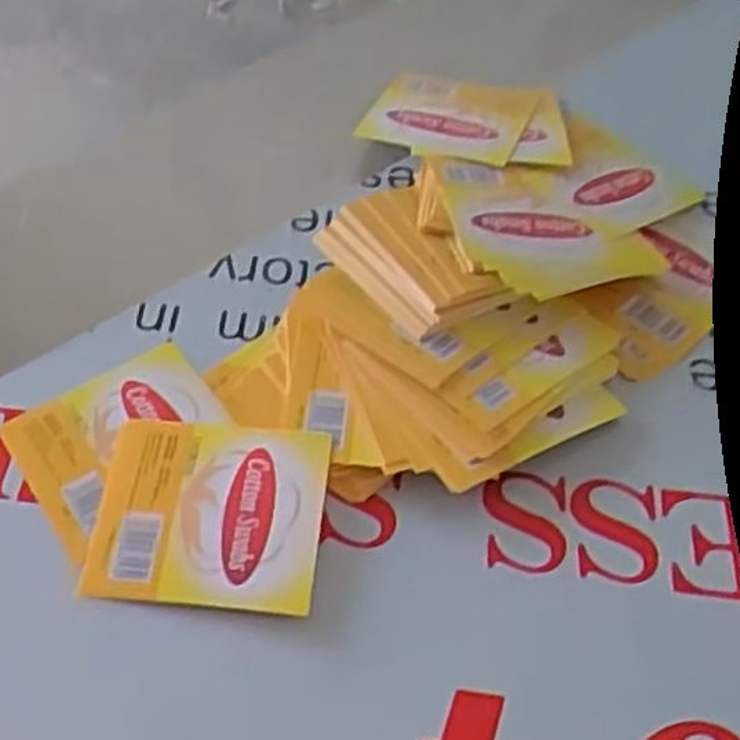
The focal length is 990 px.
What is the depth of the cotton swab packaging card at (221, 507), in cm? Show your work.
Edge pixels: (97, 510), (321, 530)
Real size ≈ 4.4 cm
Size in pixels = sqrt((321 - 97)^2 + (530 - 510)^2) = 225 px
Distance from the camera = focal length * real size / size in pixels = 990 * 4.4 / 225 = 19.4 cm
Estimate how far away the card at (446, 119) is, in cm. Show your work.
Edge pixels: (370, 108), (525, 129)
Real size ≈ 4.1 cm
Size in pixels = sqrt((525 - 370)^2 + (129 - 108)^2) = 156 px
Distance from the camera = focal length * real size / size in pixels = 990 * 4.1 / 156 = 26.0 cm
